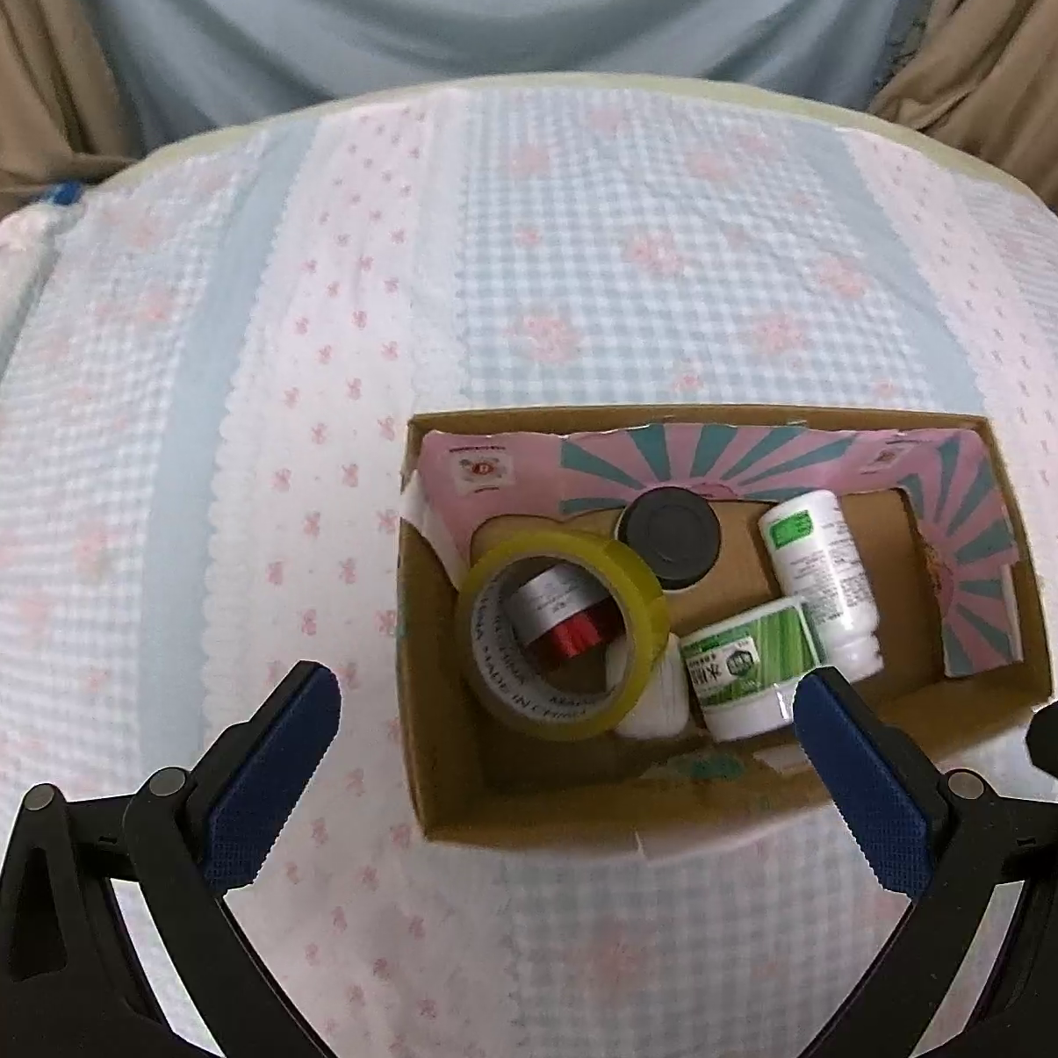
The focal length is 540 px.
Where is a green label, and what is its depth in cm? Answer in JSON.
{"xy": [732, 665], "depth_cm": 24.6}
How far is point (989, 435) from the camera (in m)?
0.245
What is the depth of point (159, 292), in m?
0.373
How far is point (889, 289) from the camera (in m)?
0.386
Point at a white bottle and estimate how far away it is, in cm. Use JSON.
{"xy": [805, 535], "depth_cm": 28.2}
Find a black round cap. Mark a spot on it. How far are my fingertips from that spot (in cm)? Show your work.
Where the fingertips would meet: pixel (565, 667), depth: about 13.1 cm
Black round cap: pixel (668, 527), depth: about 27.8 cm
Ahead = object depth - fingertip depth = 27.8 - 13.1 = 14.7 cm
Right of the fingertips: about 5.4 cm
Down from the fingertips: about -3.4 cm
Total distance = sqrt(ahead^2 + right^2 + down^2) = sqrt(14.7^2 + 5.4^2 + (-3.4)^2) = 16.0 cm
